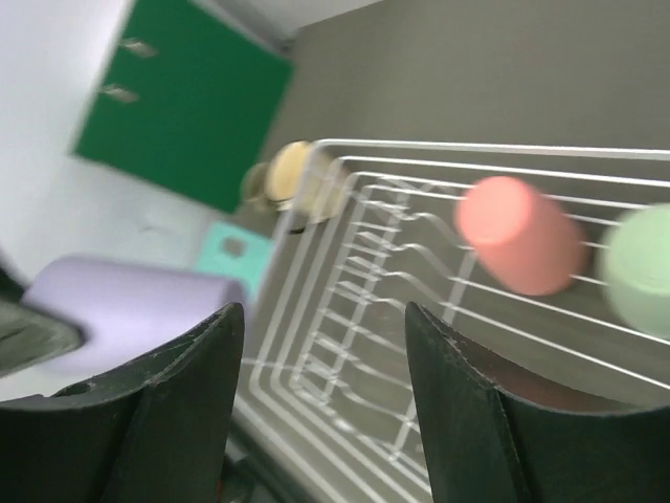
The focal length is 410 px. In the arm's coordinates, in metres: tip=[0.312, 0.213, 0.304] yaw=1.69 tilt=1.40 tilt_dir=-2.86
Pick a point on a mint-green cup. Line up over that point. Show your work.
Mint-green cup: at (633, 264)
Going straight down, the gripper lands at: (554, 392)
Error right in the image ≈ 0.086 m
Error up in the image ≈ 0.048 m
Image right, in the arm's axes = (cos(yaw), sin(yaw)) = (cos(1.69), sin(1.69)) = (-0.119, 0.993)
Image up, in the arm's axes = (-sin(yaw), cos(yaw)) = (-0.993, -0.119)
Move = error right × image right + error up × image up = 0.086 × (-0.119, 0.993) + 0.048 × (-0.993, -0.119) = (-0.058, 0.080) m
Target = tip + move = (0.312, 0.213) + (-0.058, 0.080) = (0.254, 0.293) m
Distance to move = √((-0.058)² + 0.080²) = 0.099 m
Already lined up (within 0.02 m)? 0.099 ≥ 0.02, so no
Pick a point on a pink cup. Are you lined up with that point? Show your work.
Pink cup: at (529, 245)
Going straight down, the gripper lands at: (554, 392)
Error right in the image ≈ 0.031 m, ignoring height (the point only appears left of the landing spot because of the viewpoint)
Error up in the image ≈ 0.085 m
Image right, in the arm's axes = (cos(yaw), sin(yaw)) = (cos(1.69), sin(1.69)) = (-0.119, 0.993)
Image up, in the arm's axes = (-sin(yaw), cos(yaw)) = (-0.993, -0.119)
Move = error right × image right + error up × image up = 0.031 × (-0.119, 0.993) + 0.085 × (-0.993, -0.119) = (-0.088, 0.021) m
Target = tip + move = (0.312, 0.213) + (-0.088, 0.021) = (0.224, 0.234) m
Distance to move = √((-0.088)² + 0.021²) = 0.090 m
Lined up (within 0.02 m)? 0.090 ≥ 0.02, so no
